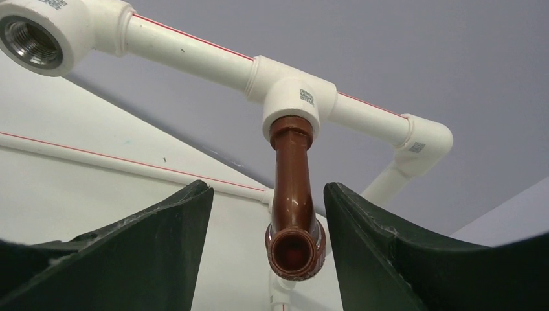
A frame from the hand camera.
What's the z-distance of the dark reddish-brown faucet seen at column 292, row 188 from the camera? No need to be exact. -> Approximately 6 inches
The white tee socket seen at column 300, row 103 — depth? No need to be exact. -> Approximately 7 inches
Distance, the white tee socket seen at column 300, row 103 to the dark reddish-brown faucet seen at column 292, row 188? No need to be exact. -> Approximately 2 inches
